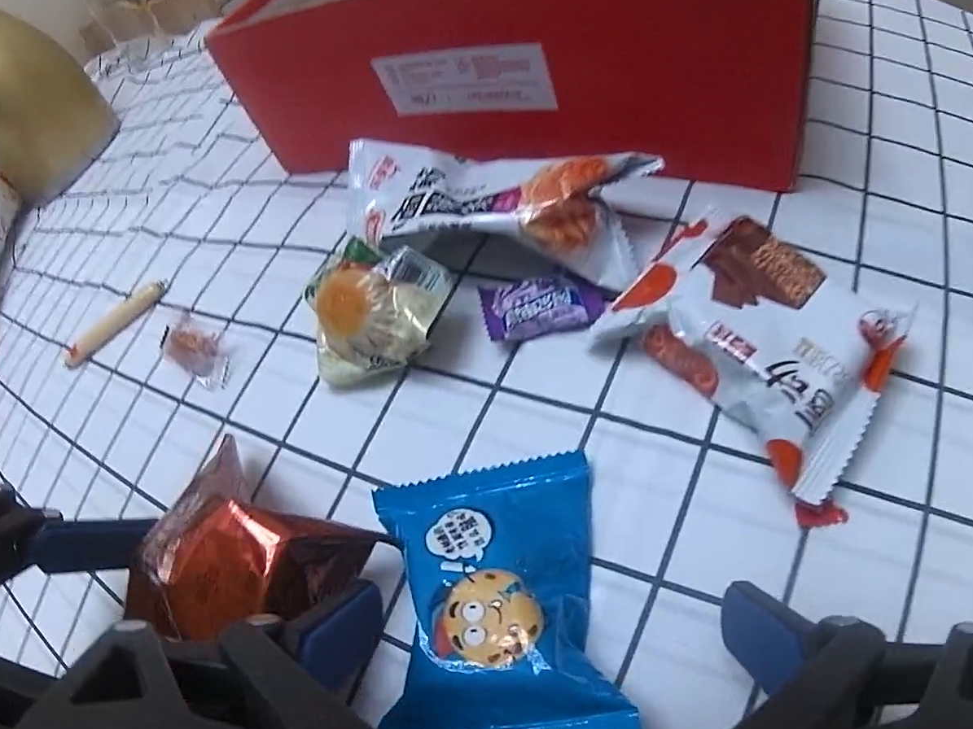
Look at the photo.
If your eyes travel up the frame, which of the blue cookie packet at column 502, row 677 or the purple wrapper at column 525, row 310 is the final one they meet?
The purple wrapper
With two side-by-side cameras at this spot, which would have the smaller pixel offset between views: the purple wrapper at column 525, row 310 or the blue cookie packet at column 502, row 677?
The purple wrapper
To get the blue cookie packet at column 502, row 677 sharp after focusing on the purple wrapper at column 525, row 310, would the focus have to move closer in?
Yes
